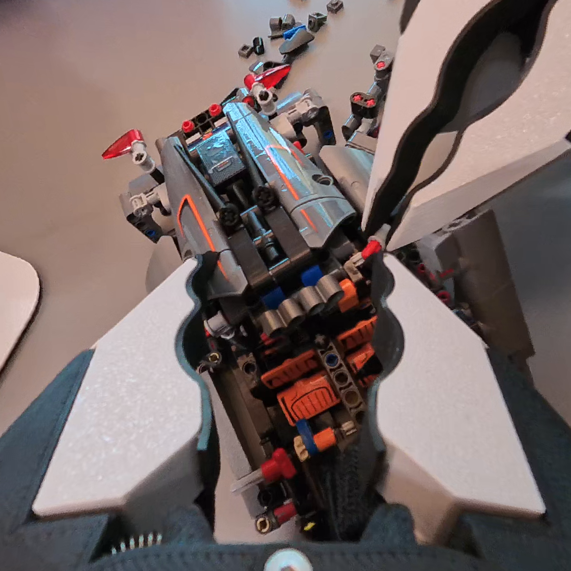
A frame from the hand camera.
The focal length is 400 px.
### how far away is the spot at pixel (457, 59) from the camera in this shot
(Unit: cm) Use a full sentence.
The spot at pixel (457, 59) lies at roughly 12.0 cm from the camera.

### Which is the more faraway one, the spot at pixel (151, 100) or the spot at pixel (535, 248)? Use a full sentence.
In terms of distance to the camera, between the spot at pixel (151, 100) and the spot at pixel (535, 248) the larger belongs to the spot at pixel (151, 100).

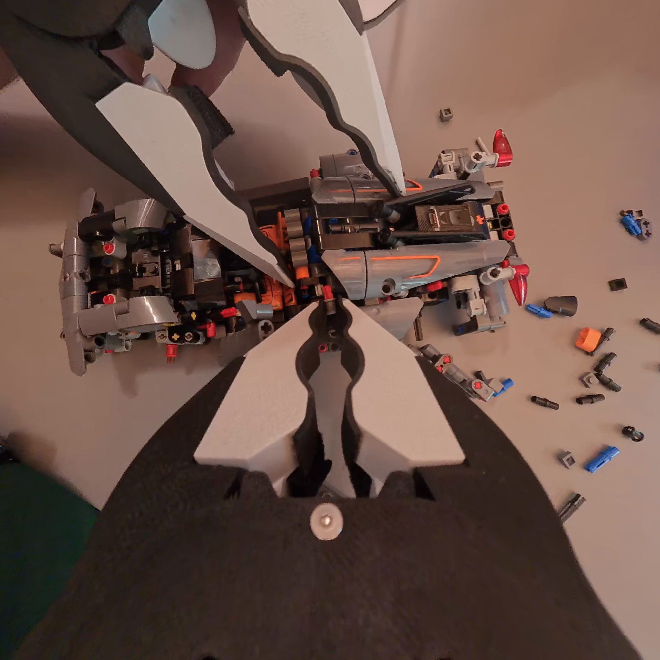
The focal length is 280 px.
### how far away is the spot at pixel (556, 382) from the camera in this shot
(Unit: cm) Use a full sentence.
The spot at pixel (556, 382) lies at roughly 19.3 cm from the camera.

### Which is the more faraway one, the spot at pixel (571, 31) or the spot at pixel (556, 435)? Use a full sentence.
In terms of distance to the camera, between the spot at pixel (571, 31) and the spot at pixel (556, 435) the larger belongs to the spot at pixel (571, 31).

